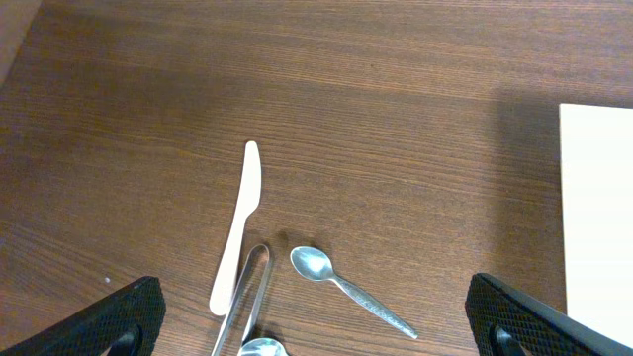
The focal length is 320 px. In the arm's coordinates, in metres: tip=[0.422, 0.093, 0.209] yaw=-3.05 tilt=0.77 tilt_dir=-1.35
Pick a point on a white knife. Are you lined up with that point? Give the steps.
White knife: at (247, 204)
Spot straight below the gripper: (345, 283)
Gap right in the picture ≈ -0.100 m
Gap up in the picture ≈ 0.078 m
Picture right, in the arm's axes = (cos(yaw), sin(yaw)) = (cos(-3.05), sin(-3.05)) = (-0.996, -0.091)
Picture up, in the arm's axes = (-sin(yaw), cos(yaw)) = (0.091, -0.996)
Move = gap right × picture right + gap up × picture up = -0.100 × (-0.996, -0.091) + 0.078 × (0.091, -0.996) = (0.107, -0.069) m
Goal = tip + move = (0.422, 0.093) + (0.107, -0.069) = (0.529, 0.024) m
Distance to move = √(0.107² + (-0.069)²) = 0.127 m
Lined up (within 0.02 m)? 0.127 ≥ 0.02, so no
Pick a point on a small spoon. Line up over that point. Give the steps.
Small spoon: at (309, 258)
Spot straight below the gripper: (345, 283)
Gap right in the picture ≈ -0.034 m
Gap up in the picture ≈ 0.022 m
Picture right, in the arm's axes = (cos(yaw), sin(yaw)) = (cos(-3.05), sin(-3.05)) = (-0.996, -0.091)
Picture up, in the arm's axes = (-sin(yaw), cos(yaw)) = (0.091, -0.996)
Move = gap right × picture right + gap up × picture up = -0.034 × (-0.996, -0.091) + 0.022 × (0.091, -0.996) = (0.036, -0.019) m
Goal = tip + move = (0.422, 0.093) + (0.036, -0.019) = (0.458, 0.074) m
Distance to move = √(0.036² + (-0.019)²) = 0.041 m
Lined up to begin with (within 0.02 m)? 0.041 ≥ 0.02, so no
